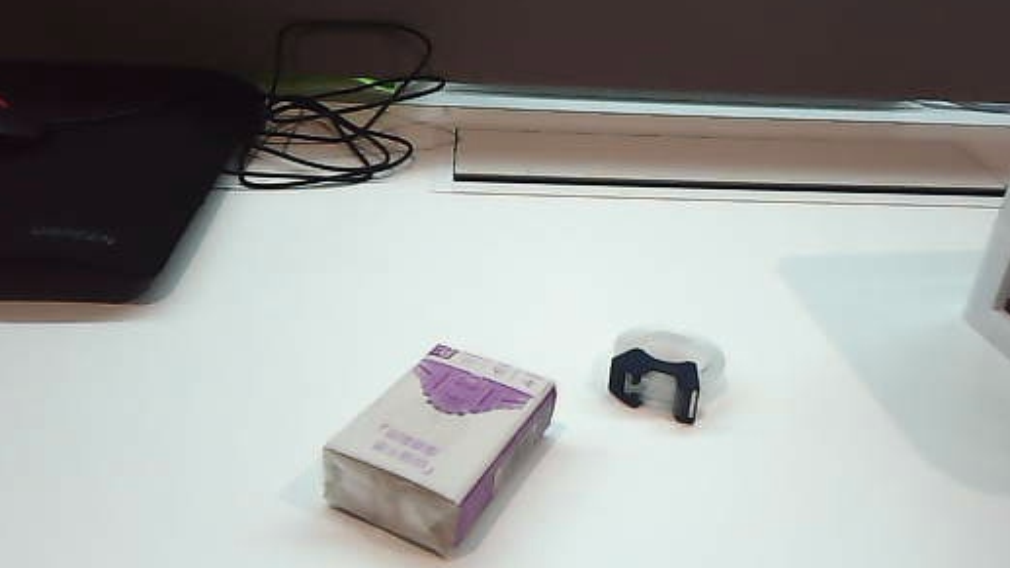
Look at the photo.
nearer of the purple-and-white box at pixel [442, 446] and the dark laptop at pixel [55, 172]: purple-and-white box
